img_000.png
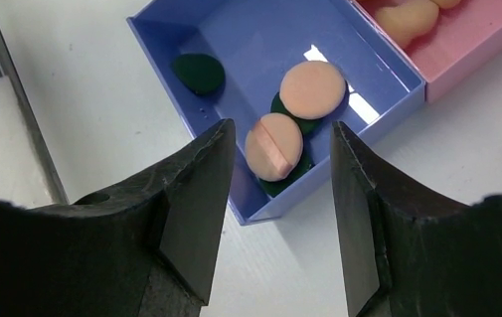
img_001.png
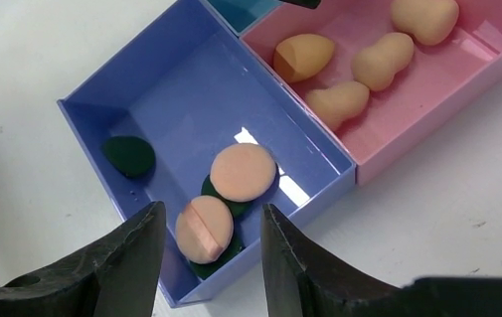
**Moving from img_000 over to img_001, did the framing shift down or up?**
up

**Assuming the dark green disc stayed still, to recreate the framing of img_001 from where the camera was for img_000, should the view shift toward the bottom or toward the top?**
toward the top

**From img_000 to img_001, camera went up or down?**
up

